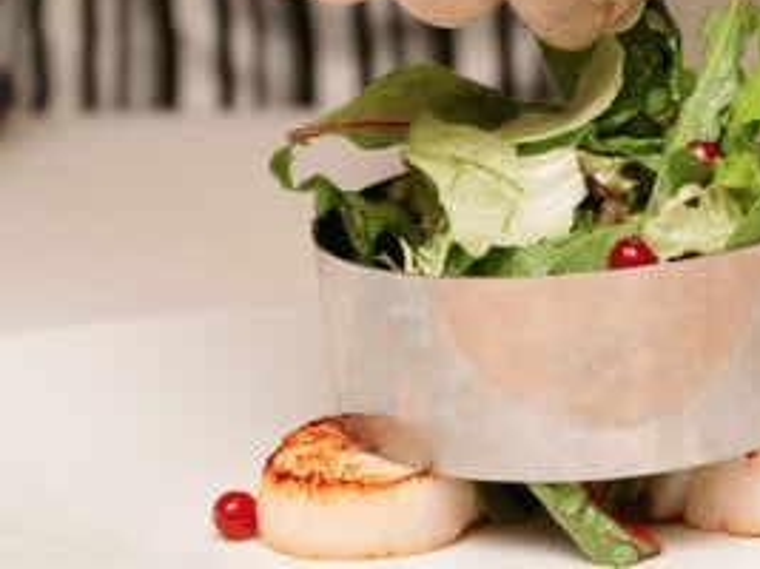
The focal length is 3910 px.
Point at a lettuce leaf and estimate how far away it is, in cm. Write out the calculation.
Position in the image: (493, 186)
Edge pixels: (405, 146), (573, 217)
Size in pixels = √((573 − 405)² + (217 − 146)²) = 182 px
Physical size ≈ 3.1 cm
Depth = focal length × physical size / size in pixels = 3910 × 3.1 / 182 = 66.6 cm
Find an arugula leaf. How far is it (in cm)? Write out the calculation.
Position in the image: (408, 103)
Edge pixels: (288, 135), (505, 95)
Size in pixels = √((505 − 288)² + (135 − 95)²) = 221 px
Physical size ≈ 4.0 cm
Depth = focal length × physical size / size in pixels = 3910 × 4.0 / 221 = 70.8 cm
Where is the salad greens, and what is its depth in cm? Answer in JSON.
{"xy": [607, 152], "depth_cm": 68.8}
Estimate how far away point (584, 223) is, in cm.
67.7
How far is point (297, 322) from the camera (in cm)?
80.5
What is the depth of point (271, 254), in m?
0.910
